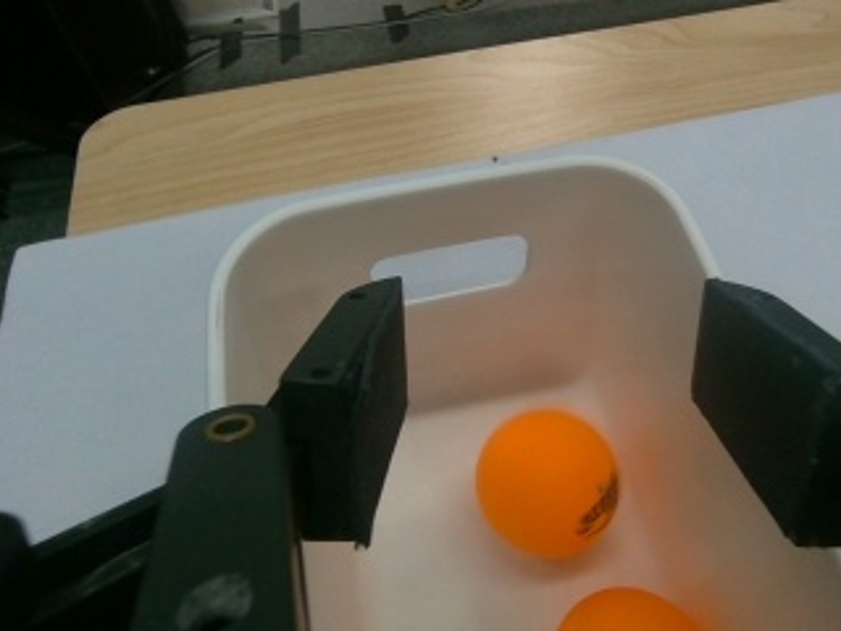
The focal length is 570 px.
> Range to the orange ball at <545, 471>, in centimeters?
Estimated at 15.5 centimeters.
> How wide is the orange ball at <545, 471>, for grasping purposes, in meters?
I'd put it at 0.039 meters.
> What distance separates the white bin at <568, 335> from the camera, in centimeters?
Close to 18.0 centimeters.
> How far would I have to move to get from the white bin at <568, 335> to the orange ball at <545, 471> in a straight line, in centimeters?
Estimated: 4.5 centimeters.
